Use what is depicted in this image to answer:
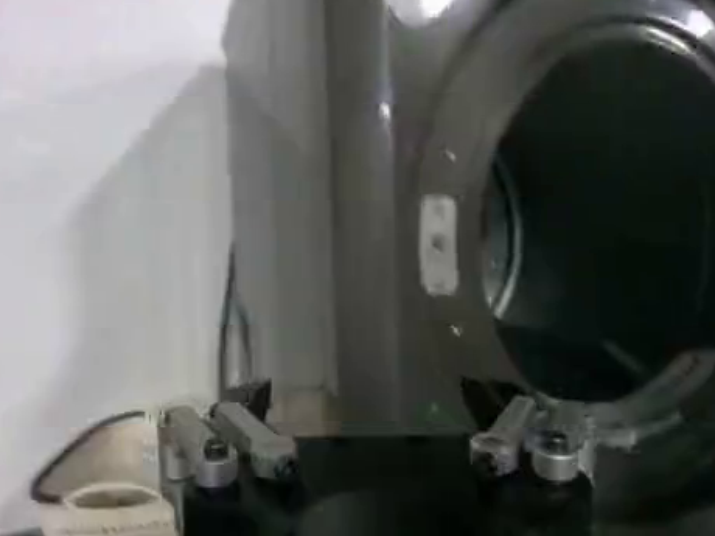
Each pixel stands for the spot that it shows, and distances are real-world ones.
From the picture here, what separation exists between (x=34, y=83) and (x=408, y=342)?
3.143 feet

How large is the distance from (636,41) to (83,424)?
1068mm

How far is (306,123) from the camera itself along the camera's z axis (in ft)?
1.580

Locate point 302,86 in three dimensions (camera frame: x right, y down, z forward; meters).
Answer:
(-0.053, -0.174, 0.491)

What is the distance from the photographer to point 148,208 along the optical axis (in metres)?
1.039

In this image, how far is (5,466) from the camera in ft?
3.027

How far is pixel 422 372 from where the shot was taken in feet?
1.463

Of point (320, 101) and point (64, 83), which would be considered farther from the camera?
point (64, 83)

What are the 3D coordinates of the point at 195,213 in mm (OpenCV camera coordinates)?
(-340, -114, 1069)

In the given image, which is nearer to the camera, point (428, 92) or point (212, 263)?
point (428, 92)

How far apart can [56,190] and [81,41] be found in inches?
11.99

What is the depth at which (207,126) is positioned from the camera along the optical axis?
1.082 m

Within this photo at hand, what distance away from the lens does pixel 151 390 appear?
1.024 m

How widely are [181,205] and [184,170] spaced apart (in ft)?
0.247

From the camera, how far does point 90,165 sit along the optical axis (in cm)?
100.7

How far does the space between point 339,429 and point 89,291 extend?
2.493ft

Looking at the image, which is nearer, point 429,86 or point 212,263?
point 429,86

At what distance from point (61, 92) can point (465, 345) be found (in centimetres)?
95.7

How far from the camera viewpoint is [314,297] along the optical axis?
1.606 feet

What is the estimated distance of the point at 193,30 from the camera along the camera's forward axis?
108.2 cm

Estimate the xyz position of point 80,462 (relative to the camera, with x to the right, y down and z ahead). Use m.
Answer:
(-0.390, 0.273, 0.707)
